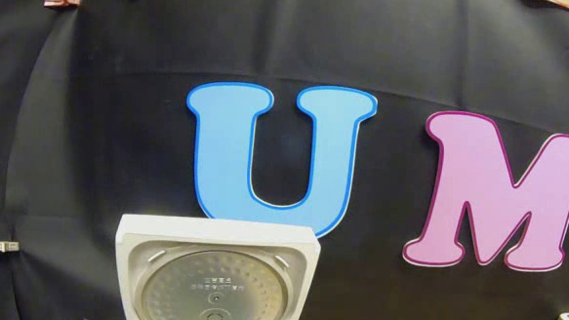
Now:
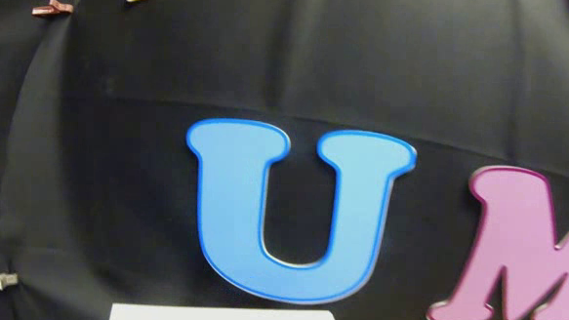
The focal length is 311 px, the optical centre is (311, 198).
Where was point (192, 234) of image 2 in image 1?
[189, 183]
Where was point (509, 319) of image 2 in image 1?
[482, 260]
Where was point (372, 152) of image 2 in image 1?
[341, 102]
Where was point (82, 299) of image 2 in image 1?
[79, 265]
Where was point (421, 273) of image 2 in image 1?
[392, 211]
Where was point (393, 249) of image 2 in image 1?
[365, 187]
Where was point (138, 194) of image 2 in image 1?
[139, 154]
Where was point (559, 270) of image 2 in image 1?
[522, 209]
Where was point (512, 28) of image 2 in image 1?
[458, 4]
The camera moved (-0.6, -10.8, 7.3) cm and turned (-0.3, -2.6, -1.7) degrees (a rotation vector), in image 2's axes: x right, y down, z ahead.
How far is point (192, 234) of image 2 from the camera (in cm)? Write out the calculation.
In image 1: (189, 183)
Lens distortion: too large to triangulate
Depth: about 50.4 cm
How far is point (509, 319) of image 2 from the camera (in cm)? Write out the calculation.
In image 1: (482, 260)
Lens distortion: too large to triangulate
Depth: about 43.5 cm
